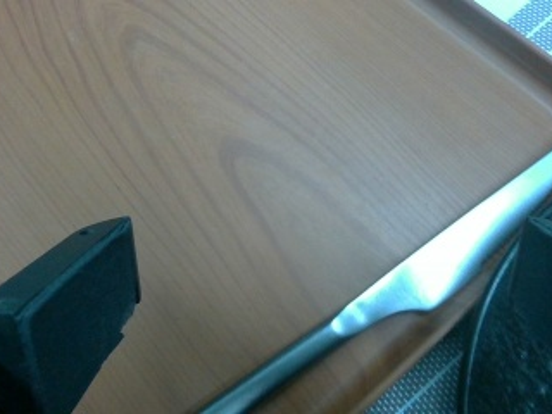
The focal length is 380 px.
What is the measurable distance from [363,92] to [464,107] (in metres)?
0.045

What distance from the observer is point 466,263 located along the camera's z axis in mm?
141

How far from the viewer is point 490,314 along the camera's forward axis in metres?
0.121

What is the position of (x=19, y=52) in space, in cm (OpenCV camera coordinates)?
(-13.8, -8.4, 20.6)

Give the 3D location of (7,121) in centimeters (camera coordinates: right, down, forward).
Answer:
(-13.7, -4.4, 19.5)

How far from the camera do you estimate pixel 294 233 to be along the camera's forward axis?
0.158 m

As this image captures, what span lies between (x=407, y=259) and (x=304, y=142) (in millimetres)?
67

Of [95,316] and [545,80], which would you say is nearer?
[95,316]

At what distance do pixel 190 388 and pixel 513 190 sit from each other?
0.149 metres

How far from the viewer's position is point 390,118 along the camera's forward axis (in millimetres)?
165

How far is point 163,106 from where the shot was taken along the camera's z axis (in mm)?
183

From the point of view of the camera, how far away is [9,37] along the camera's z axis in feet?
0.688

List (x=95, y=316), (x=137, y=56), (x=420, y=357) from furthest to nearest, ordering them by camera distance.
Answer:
(x=137, y=56), (x=420, y=357), (x=95, y=316)

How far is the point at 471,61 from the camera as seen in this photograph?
166mm

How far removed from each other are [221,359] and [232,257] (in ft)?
0.133

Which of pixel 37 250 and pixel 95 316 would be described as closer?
pixel 95 316

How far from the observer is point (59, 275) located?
0.065 m

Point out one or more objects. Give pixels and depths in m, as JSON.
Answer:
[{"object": "knife", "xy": [439, 268], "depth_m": 0.142}]
